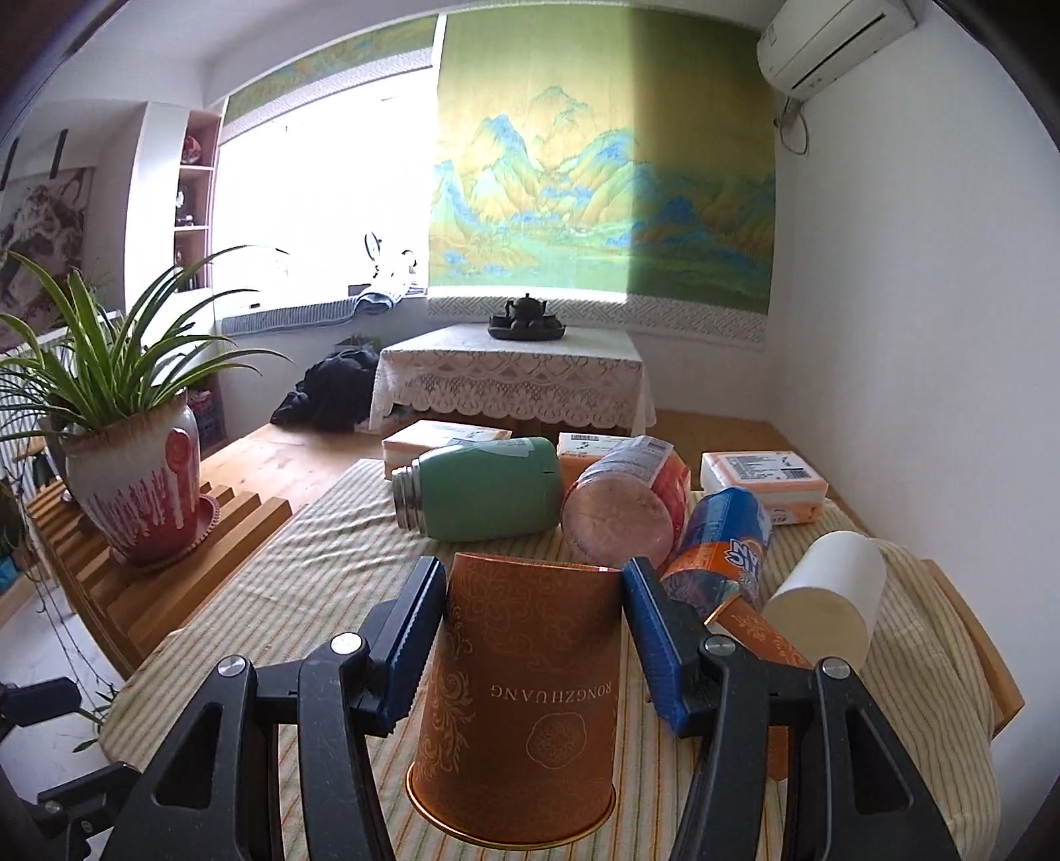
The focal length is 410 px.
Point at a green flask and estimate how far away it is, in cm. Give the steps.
Position in the image: (472, 491)
Endpoints: (394, 502), (562, 480)
Size in the image = sqrt((562 - 394)^2 + (502 - 480)^2) = 169 px
Real size ≈ 12.5 cm
Distance = focal length * real size / size in the image = 410 * 12.5 / 169 = 30.3 cm
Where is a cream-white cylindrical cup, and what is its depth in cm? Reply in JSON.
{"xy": [826, 608], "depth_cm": 16.3}
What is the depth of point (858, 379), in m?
0.96
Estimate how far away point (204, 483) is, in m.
0.42
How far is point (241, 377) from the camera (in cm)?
197.4
